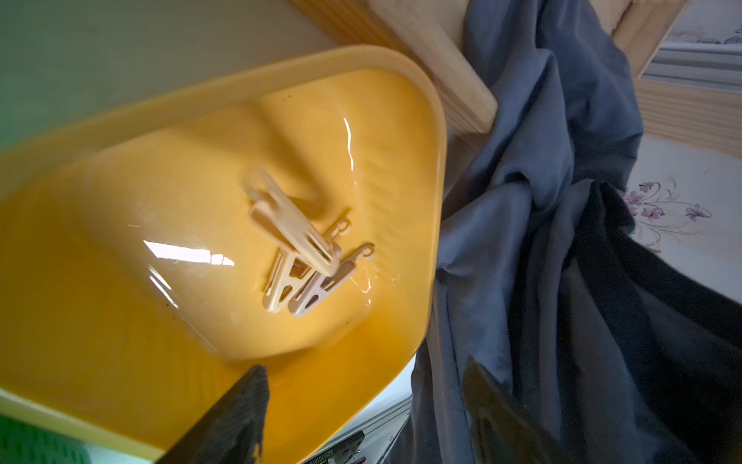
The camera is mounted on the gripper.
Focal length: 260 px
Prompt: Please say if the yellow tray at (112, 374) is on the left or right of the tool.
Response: left

